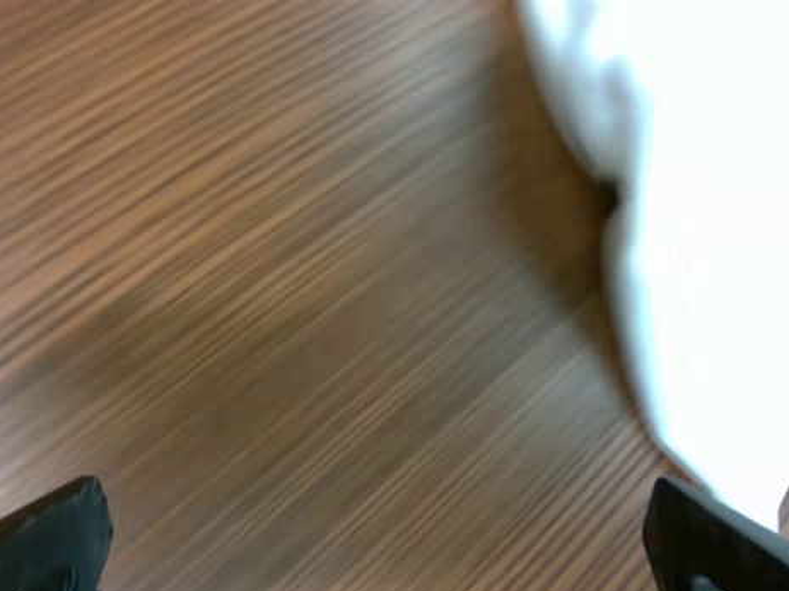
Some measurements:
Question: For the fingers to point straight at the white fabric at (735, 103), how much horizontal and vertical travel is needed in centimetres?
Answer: You'd go 12.5 cm to the right and 5.2 cm up.

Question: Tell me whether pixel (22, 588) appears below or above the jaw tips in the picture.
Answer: In the picture, pixel (22, 588) is below the jaw tips.

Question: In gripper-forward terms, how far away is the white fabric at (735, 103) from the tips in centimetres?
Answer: Approx. 13.5 cm.

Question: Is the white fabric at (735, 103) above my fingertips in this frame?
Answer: Yes.

